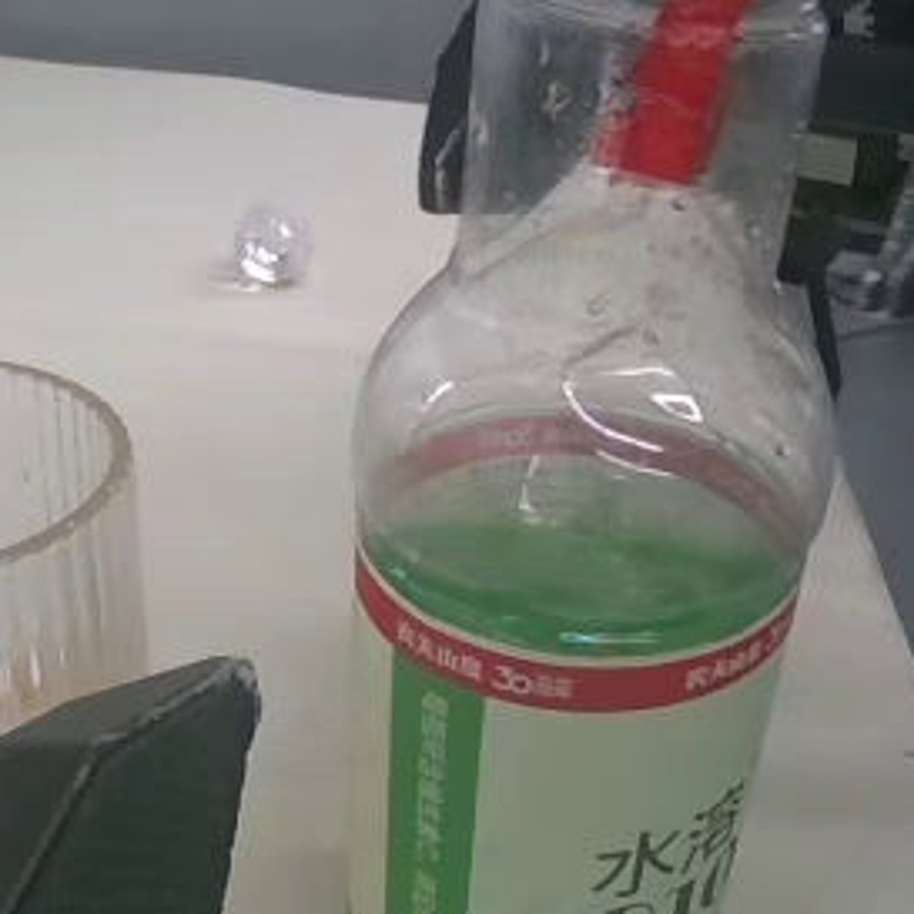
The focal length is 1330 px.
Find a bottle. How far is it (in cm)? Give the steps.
Position in the image: (594, 443)
Endpoints: (355, 433), (833, 466)
Size in pixels = √((833 − 355)² + (466 − 433)²) = 479 px
Real size ≈ 6.0 cm
Depth = focal length × real size ÷ size in pixels = 1330 × 6.0 ÷ 479 = 16.7 cm
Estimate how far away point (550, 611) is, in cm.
15.8
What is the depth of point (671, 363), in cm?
15.5
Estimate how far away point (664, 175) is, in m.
0.143
